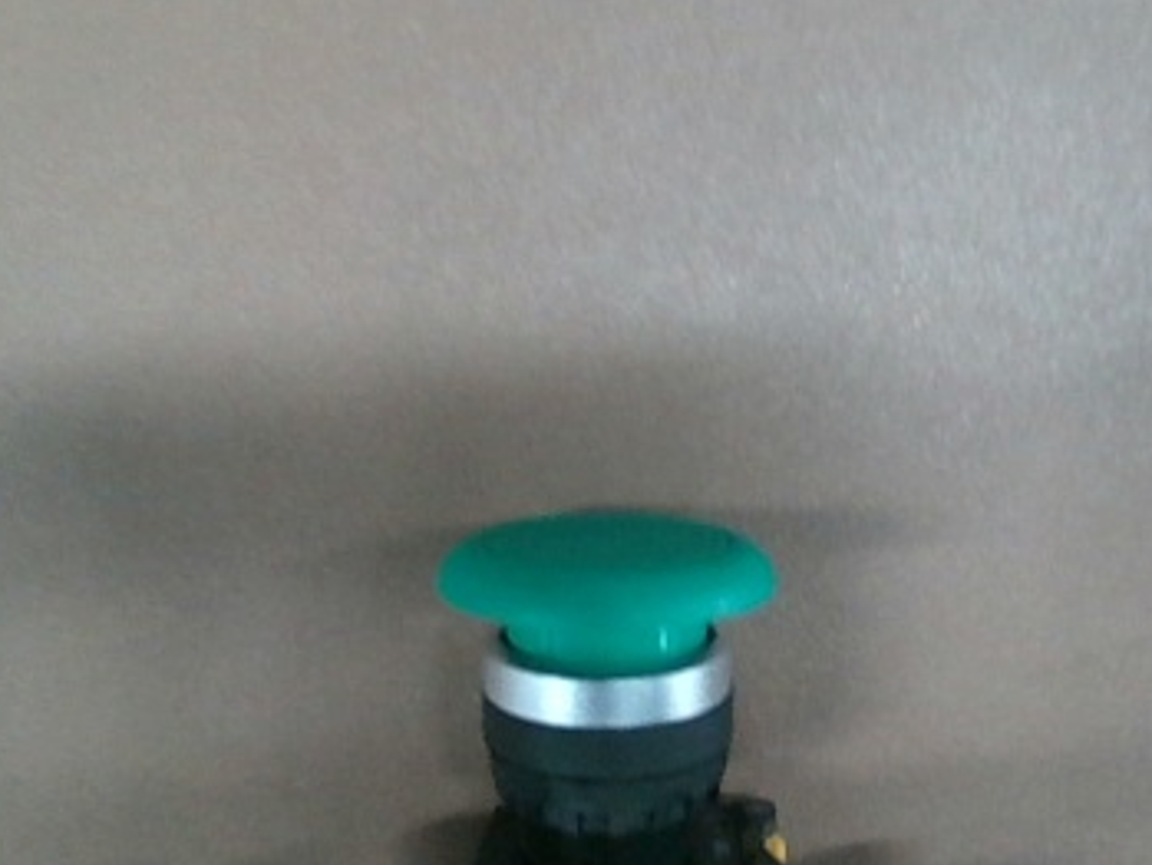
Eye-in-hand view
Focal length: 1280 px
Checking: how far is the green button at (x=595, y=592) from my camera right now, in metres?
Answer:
Looks like 0.139 metres.
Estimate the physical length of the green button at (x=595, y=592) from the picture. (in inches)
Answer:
That's around 1.4 inches.
